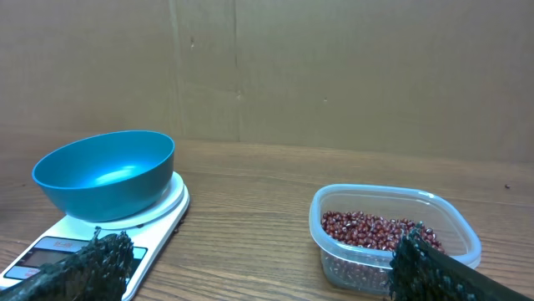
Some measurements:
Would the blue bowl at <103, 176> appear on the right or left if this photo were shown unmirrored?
left
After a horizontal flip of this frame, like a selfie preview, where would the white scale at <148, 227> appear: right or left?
right
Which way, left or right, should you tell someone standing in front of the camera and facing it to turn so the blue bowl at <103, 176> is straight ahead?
right
